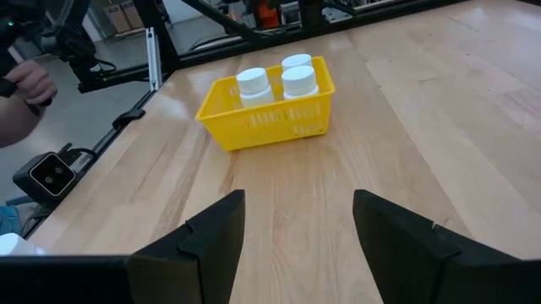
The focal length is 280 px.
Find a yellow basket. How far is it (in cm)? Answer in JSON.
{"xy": [282, 121], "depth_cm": 30.2}
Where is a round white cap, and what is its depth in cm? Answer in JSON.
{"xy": [252, 80], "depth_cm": 31.6}
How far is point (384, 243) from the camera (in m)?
0.081
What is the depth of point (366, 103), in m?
0.352
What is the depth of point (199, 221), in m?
0.075
